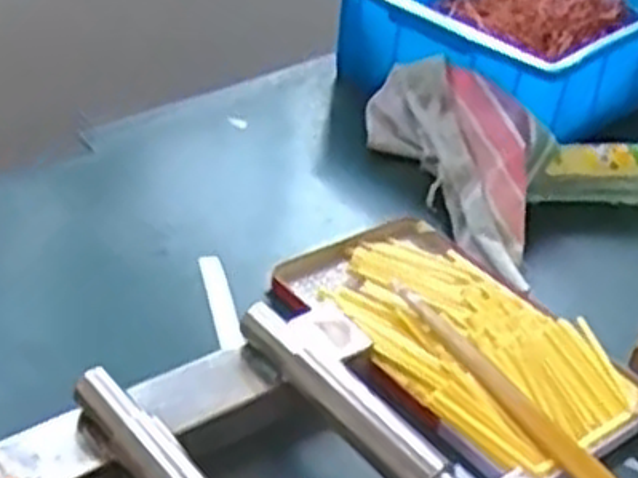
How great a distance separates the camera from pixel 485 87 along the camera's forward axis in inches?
27.82

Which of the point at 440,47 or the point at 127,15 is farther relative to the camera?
the point at 127,15

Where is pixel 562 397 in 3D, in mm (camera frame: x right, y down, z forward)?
(124, 81, 540)

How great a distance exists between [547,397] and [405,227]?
161 millimetres

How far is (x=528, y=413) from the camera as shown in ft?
1.739

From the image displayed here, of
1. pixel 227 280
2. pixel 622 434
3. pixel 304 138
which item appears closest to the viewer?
pixel 622 434

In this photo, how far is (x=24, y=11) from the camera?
1.256 meters

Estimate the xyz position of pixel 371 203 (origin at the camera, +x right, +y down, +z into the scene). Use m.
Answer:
(0.035, -0.023, 0.709)

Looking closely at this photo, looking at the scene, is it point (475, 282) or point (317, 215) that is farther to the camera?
point (317, 215)

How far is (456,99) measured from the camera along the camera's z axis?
28.32 inches

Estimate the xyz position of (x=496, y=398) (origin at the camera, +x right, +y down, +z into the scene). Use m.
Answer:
(0.090, 0.081, 0.535)

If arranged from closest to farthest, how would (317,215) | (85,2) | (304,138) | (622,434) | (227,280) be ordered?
1. (622,434)
2. (227,280)
3. (317,215)
4. (304,138)
5. (85,2)

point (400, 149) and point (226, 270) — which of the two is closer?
point (226, 270)

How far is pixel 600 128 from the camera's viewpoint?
2.625 feet

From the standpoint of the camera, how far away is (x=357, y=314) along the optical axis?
57.7 cm

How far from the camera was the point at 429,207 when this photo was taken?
0.698m

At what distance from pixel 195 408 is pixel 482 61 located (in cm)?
35.6

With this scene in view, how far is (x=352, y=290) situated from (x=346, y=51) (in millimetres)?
278

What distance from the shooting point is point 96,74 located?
1.347 m

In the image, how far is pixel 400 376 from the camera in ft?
1.763

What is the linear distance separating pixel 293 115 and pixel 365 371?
0.296m

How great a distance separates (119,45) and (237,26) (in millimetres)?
163

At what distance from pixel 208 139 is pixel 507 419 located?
314 millimetres
